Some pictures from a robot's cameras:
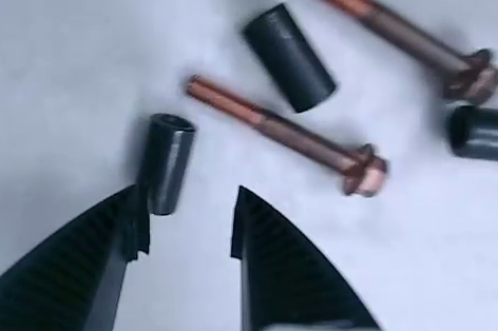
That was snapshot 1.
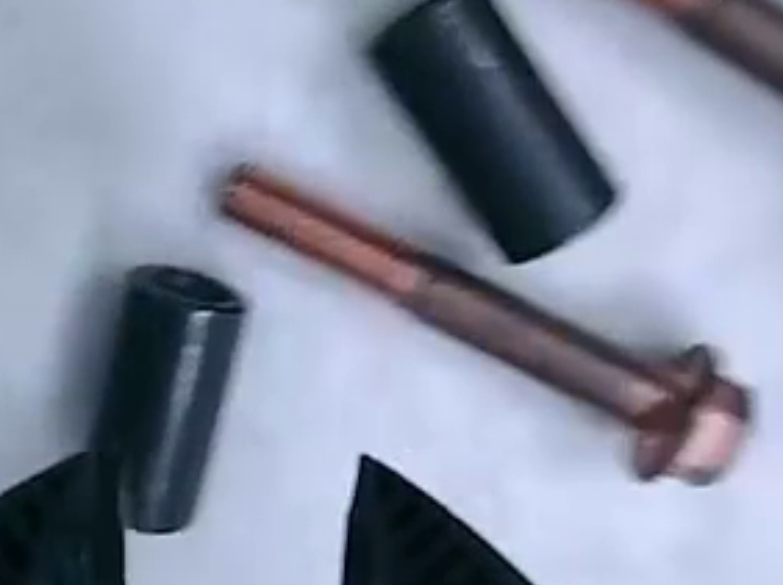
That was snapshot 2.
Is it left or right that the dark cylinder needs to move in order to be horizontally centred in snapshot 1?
Right

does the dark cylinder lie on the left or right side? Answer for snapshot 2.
Left

